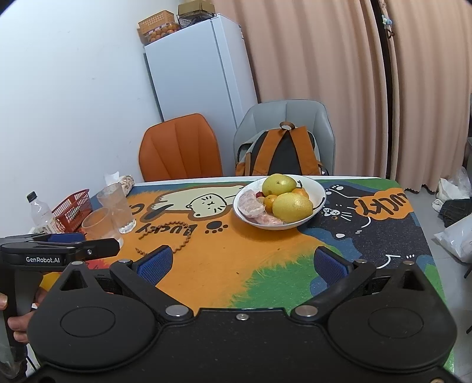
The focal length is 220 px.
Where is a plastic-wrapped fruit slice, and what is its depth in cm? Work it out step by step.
Location: (250, 206)
Edges: (241, 212), (257, 200)
Apparent size = √((257 − 241)² + (212 − 200)²) = 20 px
Real size ≈ 4.2 cm
Distance = focal length × real size / apparent size = 220 × 4.2 / 20 = 46.2 cm
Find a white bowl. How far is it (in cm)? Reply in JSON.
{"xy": [317, 193], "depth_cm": 47.7}
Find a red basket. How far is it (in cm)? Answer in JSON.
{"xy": [71, 211], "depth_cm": 61.9}
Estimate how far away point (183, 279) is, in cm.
37.9
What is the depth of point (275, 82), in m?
1.467
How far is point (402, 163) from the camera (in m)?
1.391
